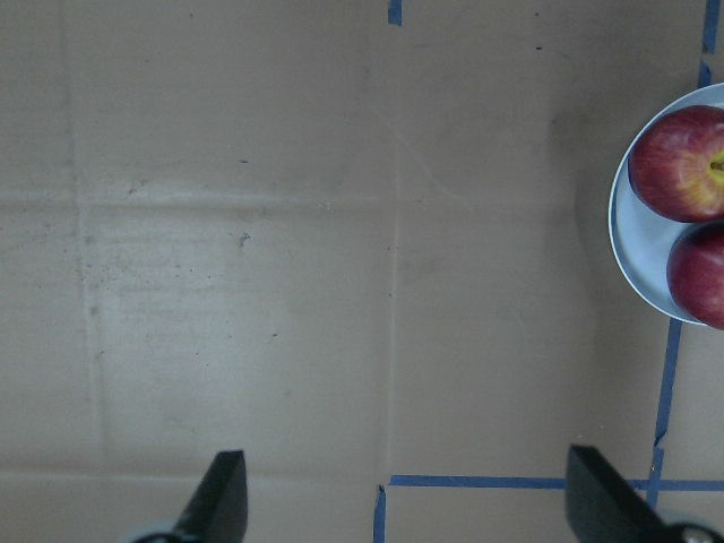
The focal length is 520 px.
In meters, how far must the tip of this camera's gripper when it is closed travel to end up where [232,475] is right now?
0.054

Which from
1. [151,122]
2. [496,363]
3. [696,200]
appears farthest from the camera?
[496,363]

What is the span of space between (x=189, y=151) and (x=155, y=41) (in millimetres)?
84

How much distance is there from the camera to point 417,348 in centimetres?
43.2

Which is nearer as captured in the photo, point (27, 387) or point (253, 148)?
point (253, 148)

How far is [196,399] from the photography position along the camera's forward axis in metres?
0.440

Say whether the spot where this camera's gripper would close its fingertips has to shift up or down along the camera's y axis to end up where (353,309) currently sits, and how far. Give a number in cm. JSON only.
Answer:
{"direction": "up", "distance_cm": 2.6}

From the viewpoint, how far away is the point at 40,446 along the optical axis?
0.448m

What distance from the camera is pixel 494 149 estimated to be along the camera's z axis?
40.5 cm

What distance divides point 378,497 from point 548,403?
0.167m

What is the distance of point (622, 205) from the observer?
1.328 ft

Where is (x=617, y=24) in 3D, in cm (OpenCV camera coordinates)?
(18.5, -18.2, 38.9)

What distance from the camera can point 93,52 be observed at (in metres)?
0.393

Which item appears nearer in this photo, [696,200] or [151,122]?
[696,200]

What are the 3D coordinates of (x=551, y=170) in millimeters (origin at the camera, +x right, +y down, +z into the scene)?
(142, -76, 407)

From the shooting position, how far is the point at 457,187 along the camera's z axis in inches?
16.12

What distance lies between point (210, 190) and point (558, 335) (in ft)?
0.995

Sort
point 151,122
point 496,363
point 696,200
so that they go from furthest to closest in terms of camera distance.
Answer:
point 496,363 > point 151,122 > point 696,200

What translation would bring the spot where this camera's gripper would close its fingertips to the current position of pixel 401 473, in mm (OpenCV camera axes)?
(17, 117, 291)

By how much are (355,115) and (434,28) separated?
86mm

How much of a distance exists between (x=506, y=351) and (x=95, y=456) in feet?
1.187

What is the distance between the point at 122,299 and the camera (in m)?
0.425

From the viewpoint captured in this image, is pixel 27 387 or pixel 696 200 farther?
pixel 27 387

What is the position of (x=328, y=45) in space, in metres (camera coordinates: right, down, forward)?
(-0.030, -0.167, 0.392)

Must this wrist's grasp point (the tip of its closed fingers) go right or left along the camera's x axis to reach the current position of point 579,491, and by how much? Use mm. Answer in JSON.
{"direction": "right", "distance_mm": 44}

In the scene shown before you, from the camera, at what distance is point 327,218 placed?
414mm

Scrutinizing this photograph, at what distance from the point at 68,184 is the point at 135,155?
2.32 inches
